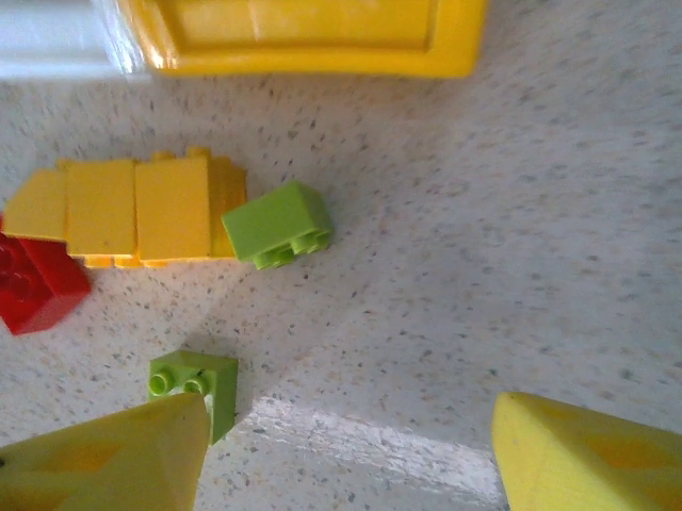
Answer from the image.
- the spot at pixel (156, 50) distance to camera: 14.9 centimetres
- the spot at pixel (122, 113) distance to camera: 19.7 centimetres
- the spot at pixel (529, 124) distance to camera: 15.8 centimetres
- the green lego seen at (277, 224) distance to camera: 14.8 centimetres
